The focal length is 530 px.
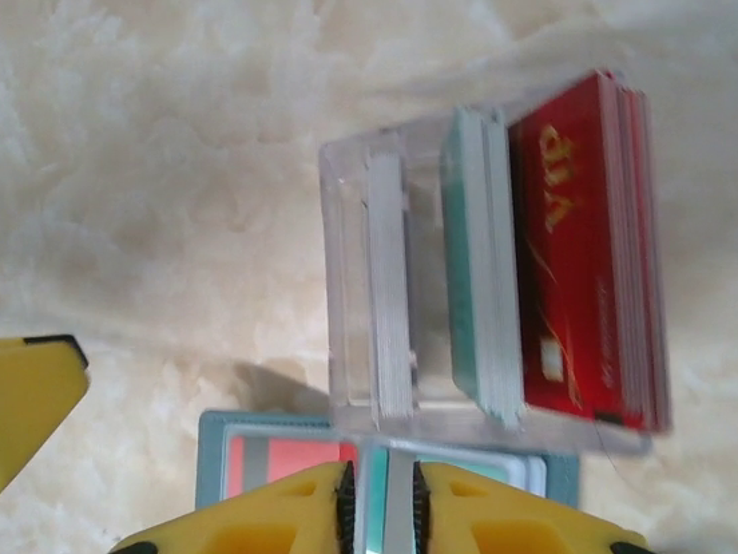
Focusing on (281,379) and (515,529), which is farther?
(281,379)

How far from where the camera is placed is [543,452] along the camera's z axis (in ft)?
0.632

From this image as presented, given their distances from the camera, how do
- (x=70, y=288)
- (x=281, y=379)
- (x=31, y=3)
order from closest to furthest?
(x=281, y=379) < (x=70, y=288) < (x=31, y=3)

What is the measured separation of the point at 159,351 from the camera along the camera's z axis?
27.2 cm

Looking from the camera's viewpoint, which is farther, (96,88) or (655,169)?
(96,88)

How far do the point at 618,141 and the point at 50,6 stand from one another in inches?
13.30

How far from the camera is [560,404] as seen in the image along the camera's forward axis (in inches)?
5.82

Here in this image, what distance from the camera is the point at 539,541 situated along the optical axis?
0.068 metres

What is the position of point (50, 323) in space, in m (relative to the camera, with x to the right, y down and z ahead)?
(-0.183, 0.027, 0.303)

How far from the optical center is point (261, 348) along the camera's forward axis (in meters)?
0.249

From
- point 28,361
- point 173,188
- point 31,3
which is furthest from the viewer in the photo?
point 31,3

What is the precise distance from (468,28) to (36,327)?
28.3cm

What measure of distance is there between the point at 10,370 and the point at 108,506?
0.623 feet

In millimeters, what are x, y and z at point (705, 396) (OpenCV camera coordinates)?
(119, 42, 180)

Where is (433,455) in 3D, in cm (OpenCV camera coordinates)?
(2.5, 7.0, 20.3)

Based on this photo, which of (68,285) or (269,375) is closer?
(269,375)

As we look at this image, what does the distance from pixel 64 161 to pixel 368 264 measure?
0.752 feet

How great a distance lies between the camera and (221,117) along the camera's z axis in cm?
26.5

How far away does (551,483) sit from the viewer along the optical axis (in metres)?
0.191

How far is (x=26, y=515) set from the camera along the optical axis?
11.90 inches

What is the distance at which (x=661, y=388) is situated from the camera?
0.122 m

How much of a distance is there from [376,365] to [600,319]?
2.70 inches
